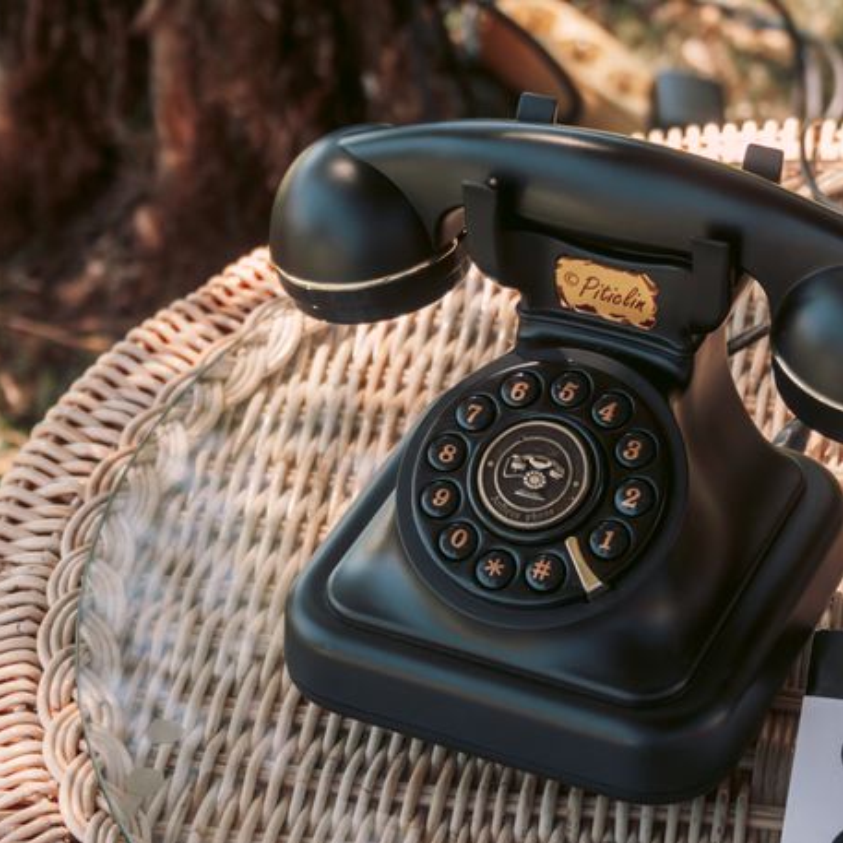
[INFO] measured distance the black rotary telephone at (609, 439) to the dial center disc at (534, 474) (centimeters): 2.4
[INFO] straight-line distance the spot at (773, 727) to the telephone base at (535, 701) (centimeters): 8.8
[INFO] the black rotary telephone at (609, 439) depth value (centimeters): 76.6
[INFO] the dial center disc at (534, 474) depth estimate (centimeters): 76.8
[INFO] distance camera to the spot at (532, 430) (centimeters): 77.4
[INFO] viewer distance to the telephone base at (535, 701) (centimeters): 75.7
